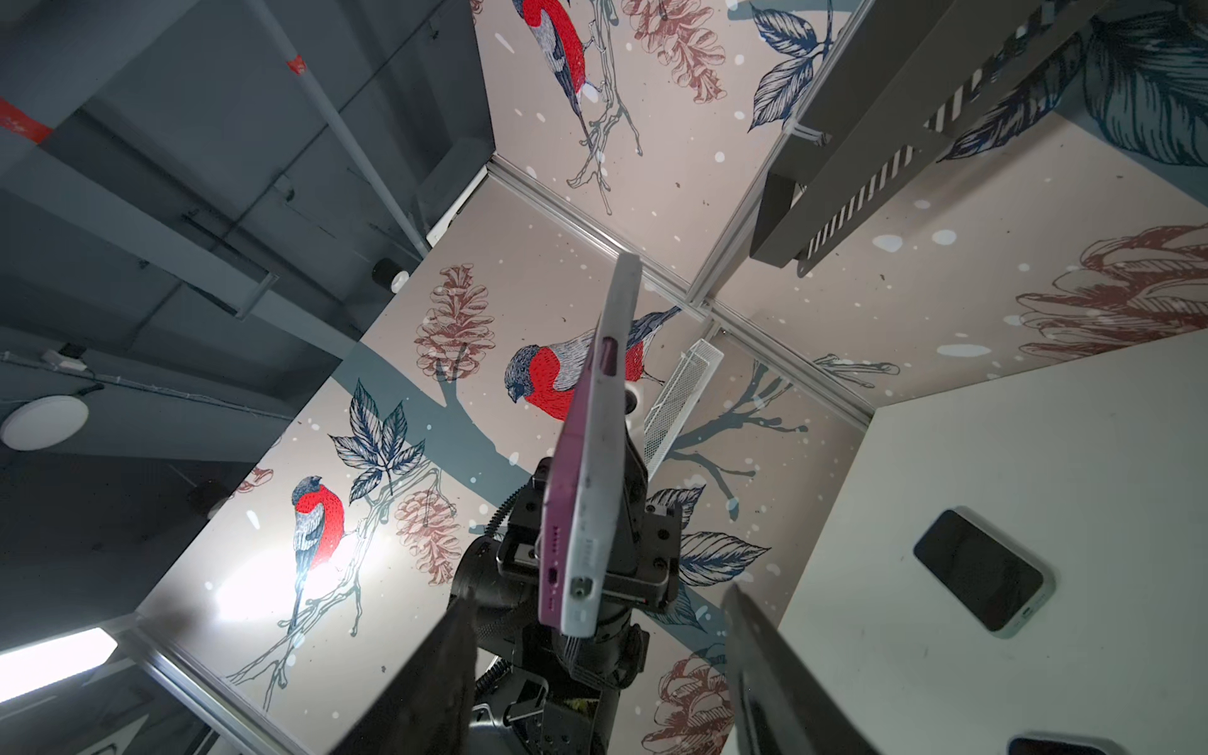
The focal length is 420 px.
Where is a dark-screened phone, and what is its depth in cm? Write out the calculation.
Pixel: (980, 569)
Endpoints: (934, 522), (1030, 614)
Apparent span = √((1030 − 934)² + (614 − 522)²) = 133 px
Physical span ≈ 13.6 cm
Distance from the camera = focal length × physical span ÷ apparent span = 420 × 13.6 ÷ 133 = 42.9 cm
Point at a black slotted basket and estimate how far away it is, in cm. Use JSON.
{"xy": [849, 164], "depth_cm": 31.6}
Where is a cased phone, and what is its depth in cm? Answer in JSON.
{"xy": [608, 365], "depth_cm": 13.5}
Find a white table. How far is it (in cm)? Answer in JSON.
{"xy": [1079, 457], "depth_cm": 43.4}
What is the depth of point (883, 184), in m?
0.331
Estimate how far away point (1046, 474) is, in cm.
45.5
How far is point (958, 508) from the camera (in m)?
0.532
